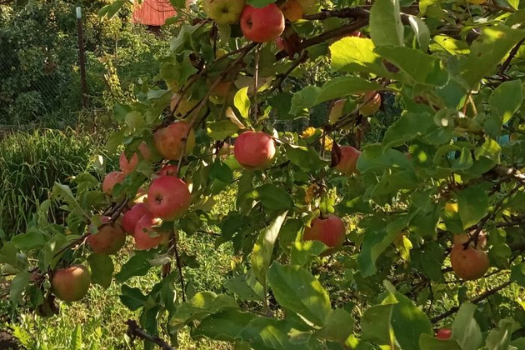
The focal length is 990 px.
Seen from the camera, the green leaf at (491, 51) lies at a depth of 91.3 cm.
